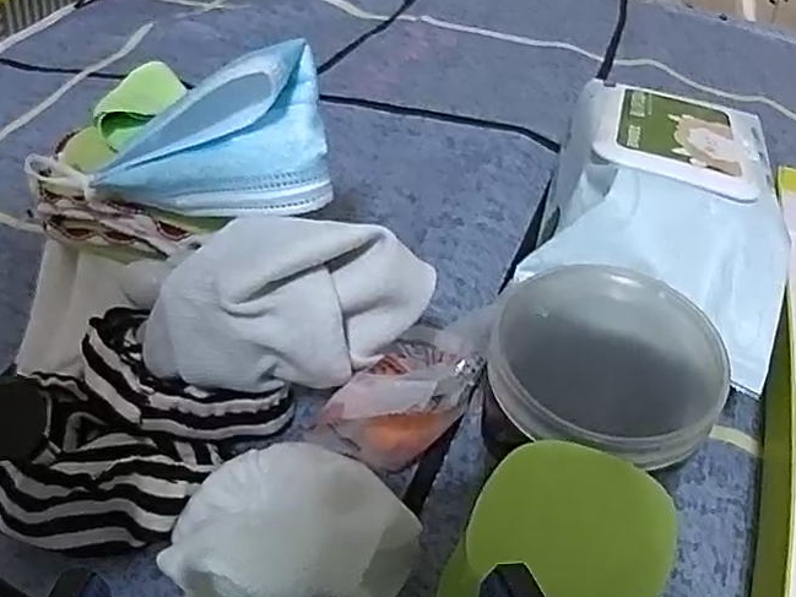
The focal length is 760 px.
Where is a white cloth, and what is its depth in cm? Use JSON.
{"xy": [294, 539], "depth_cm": 18.2}
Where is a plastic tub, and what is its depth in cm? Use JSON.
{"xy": [601, 357], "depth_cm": 19.5}
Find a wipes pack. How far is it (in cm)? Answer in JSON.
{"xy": [662, 185], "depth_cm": 22.6}
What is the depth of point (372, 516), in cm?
18.5
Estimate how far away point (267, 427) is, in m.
0.245
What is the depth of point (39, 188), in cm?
28.5
